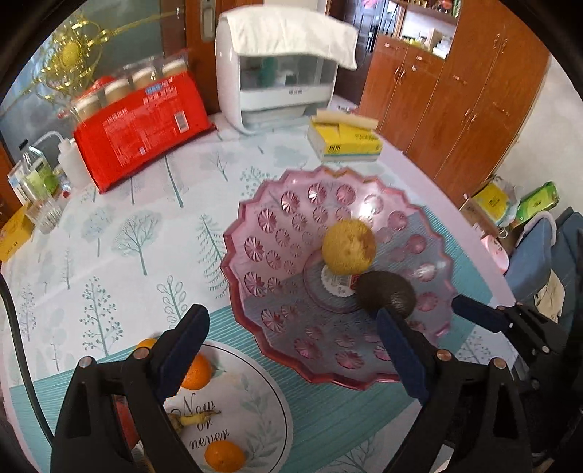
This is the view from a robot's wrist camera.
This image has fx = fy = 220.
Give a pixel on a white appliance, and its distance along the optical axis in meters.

(281, 72), 0.355 metres

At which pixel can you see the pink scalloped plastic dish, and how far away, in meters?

(254, 277), 0.229 metres

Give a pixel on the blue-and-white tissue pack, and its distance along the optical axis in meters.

Blue-and-white tissue pack not found.

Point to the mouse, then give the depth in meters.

Mouse not found.

